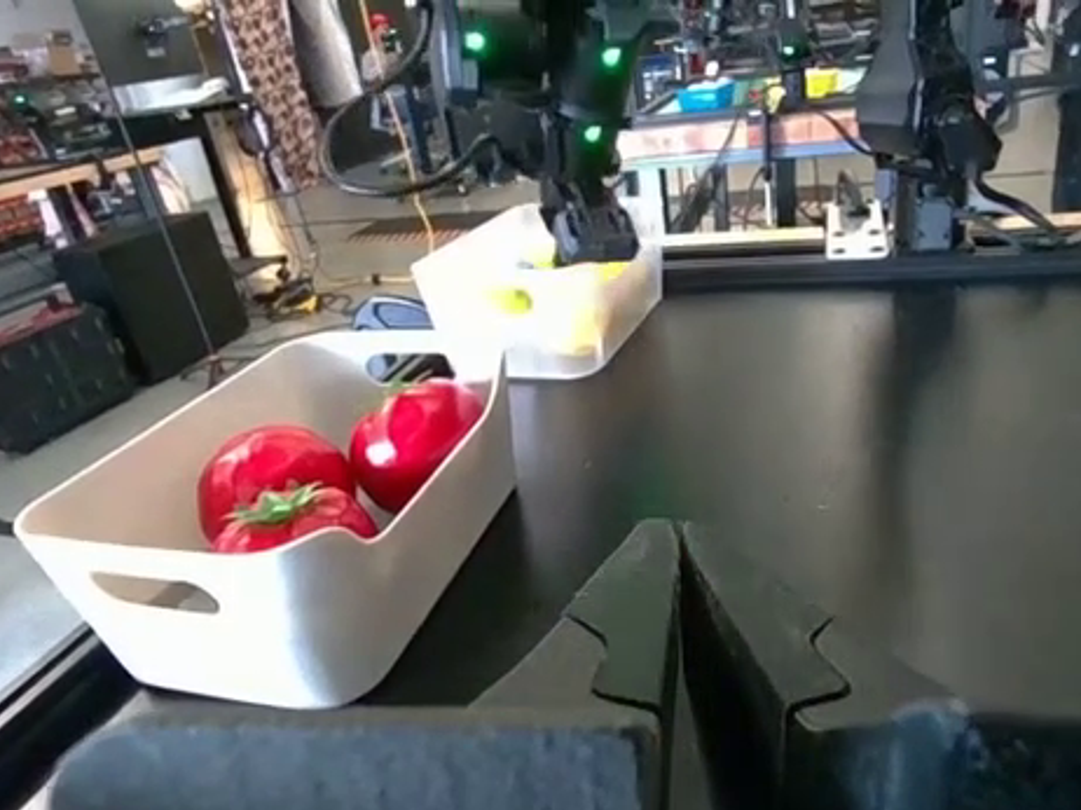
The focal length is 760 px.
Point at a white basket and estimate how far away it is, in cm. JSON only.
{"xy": [324, 600], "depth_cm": 26.4}
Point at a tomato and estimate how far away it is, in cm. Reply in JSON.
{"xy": [277, 457], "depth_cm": 34.2}
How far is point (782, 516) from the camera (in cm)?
35.7
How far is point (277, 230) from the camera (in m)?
3.909
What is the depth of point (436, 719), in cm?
3.5
